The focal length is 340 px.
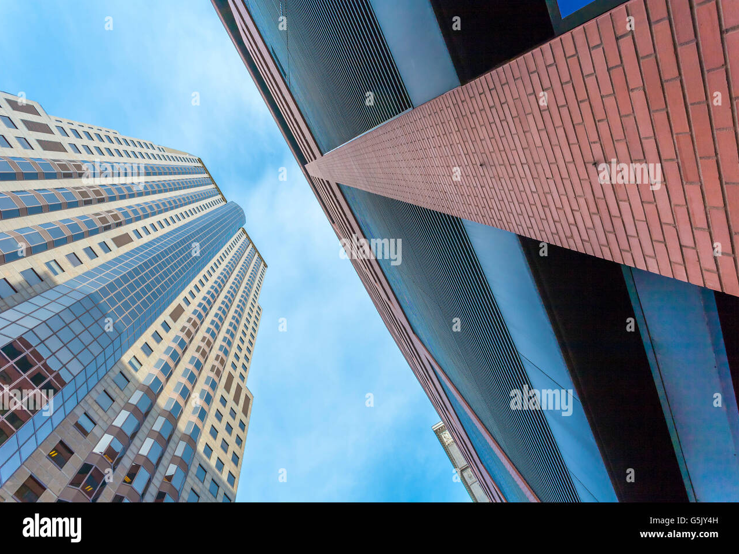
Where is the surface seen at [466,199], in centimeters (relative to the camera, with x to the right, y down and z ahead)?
(196, -158, 684)

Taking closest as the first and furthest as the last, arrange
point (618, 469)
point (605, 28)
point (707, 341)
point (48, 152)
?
point (605, 28)
point (707, 341)
point (618, 469)
point (48, 152)

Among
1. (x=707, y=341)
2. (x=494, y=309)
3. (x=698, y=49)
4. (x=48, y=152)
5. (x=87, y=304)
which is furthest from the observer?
(x=48, y=152)

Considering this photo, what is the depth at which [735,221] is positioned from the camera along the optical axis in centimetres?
231

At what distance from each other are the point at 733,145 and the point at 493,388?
49.6 feet

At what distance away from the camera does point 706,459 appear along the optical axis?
5.90 metres

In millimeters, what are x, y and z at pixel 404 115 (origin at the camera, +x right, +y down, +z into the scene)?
(902, -4159, 8729)

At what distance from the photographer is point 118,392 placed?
30.6 meters

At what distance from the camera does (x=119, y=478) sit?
25.7 meters

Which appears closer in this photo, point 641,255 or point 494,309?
point 641,255

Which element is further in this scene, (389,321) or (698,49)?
(389,321)

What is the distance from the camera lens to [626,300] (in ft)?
19.5

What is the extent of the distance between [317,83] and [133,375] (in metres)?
31.6

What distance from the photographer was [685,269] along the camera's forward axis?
9.20 ft

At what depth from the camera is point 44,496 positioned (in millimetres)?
21109

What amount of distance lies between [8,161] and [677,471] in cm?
4690

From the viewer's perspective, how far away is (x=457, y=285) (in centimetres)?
1435

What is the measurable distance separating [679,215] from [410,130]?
264 inches

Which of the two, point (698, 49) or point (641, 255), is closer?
point (698, 49)

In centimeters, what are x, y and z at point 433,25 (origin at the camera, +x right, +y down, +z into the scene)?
(144, -563, 760)

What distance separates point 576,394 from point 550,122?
6.72 meters

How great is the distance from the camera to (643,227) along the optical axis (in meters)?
3.09

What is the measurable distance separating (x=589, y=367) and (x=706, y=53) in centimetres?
674
